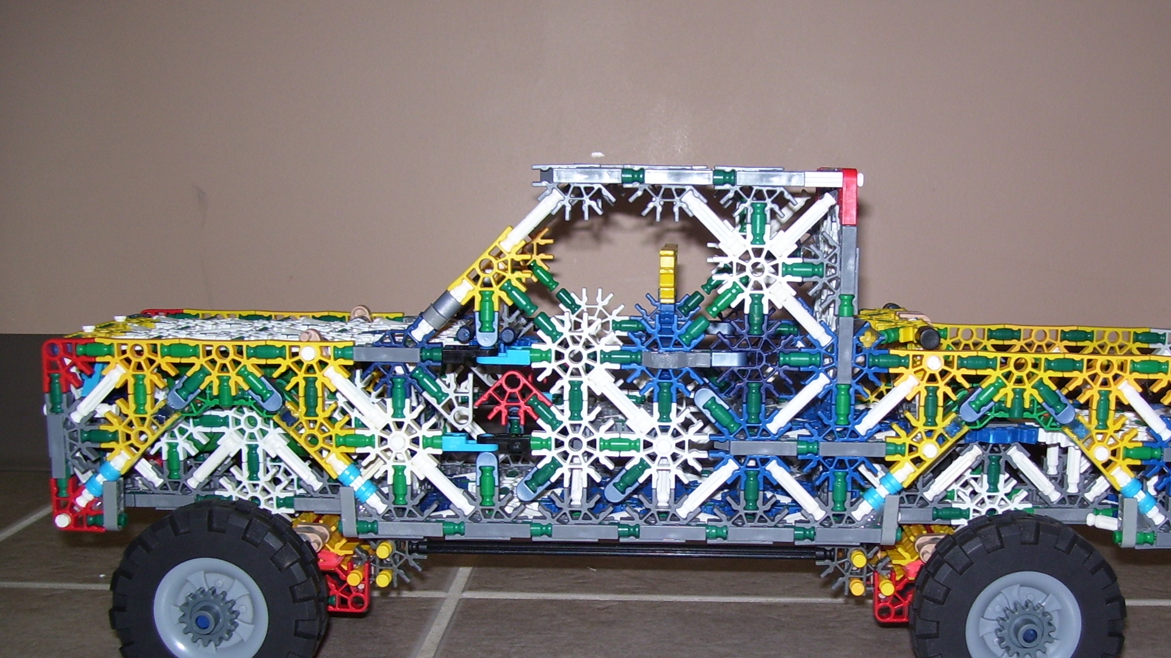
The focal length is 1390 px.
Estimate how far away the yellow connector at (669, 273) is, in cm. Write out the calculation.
Edge pixels: (668, 243), (666, 303)
Physical size ≈ 2.7 cm
Size in the image = √((668 - 666)² + (303 - 243)²) = 60 px
Depth = focal length × physical size / size in the image = 1390 × 2.7 / 60 = 62.6 cm
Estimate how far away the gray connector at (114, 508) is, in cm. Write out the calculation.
Edge pixels: (110, 481), (115, 531)
Physical size ≈ 2.2 cm
Size in the image = √((115 - 110)² + (531 - 481)²) = 50 px
Depth = focal length × physical size / size in the image = 1390 × 2.2 / 50 = 61.2 cm
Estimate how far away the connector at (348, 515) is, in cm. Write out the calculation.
Edge pixels: (346, 486), (349, 537)
Physical size ≈ 2.2 cm
Size in the image = √((349 - 346)² + (537 - 486)²) = 51 px
Depth = focal length × physical size / size in the image = 1390 × 2.2 / 51 = 60.0 cm
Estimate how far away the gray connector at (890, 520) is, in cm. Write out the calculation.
Edge pixels: (891, 495), (888, 545)
Physical size ≈ 2.2 cm
Size in the image = √((891 - 888)² + (545 - 495)²) = 50 px
Depth = focal length × physical size / size in the image = 1390 × 2.2 / 50 = 61.2 cm
